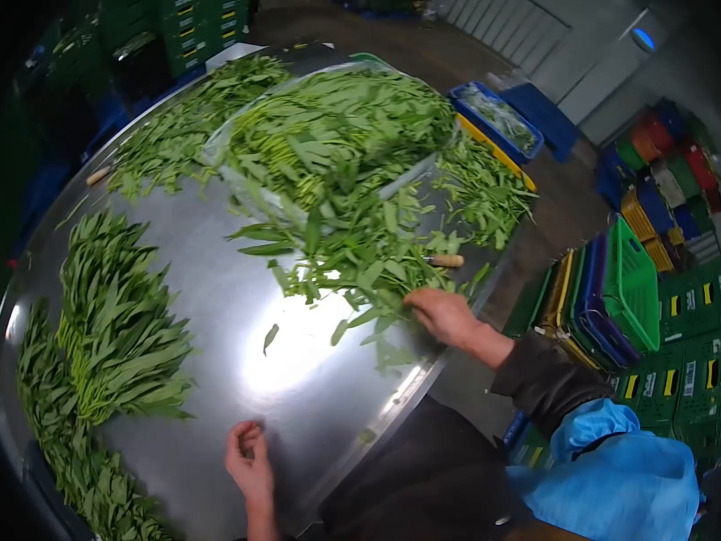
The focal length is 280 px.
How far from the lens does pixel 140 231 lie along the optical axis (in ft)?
1.646

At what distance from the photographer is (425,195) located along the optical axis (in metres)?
0.677

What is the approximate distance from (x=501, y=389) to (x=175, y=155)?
2.821 ft

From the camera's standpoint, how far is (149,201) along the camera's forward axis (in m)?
0.528

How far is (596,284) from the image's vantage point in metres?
0.891

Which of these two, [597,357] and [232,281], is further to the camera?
[597,357]

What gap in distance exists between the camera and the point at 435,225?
0.668m

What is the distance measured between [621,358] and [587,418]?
1.242 metres

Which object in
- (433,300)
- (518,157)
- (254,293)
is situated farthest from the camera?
(518,157)

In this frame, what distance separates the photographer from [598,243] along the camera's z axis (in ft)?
3.571

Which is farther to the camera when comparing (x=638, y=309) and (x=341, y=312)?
(x=638, y=309)

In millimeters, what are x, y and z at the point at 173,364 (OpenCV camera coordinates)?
(-362, 176, 422)

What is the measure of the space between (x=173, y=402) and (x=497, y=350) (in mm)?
587

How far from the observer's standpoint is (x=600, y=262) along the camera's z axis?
97.0cm

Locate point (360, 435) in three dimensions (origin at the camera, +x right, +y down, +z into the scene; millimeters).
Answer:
(-8, 318, 470)

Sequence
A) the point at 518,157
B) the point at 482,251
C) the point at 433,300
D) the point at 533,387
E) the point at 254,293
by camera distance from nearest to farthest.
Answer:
the point at 533,387 < the point at 433,300 < the point at 254,293 < the point at 482,251 < the point at 518,157

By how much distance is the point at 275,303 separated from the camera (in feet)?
1.685

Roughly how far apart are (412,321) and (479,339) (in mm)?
173

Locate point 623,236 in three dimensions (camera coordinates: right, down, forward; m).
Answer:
(1.514, -0.210, 1.058)

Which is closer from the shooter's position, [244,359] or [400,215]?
[244,359]

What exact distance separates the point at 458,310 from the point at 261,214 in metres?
0.426

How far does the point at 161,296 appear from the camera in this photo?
1.525 feet

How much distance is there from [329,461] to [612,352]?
4.274 feet
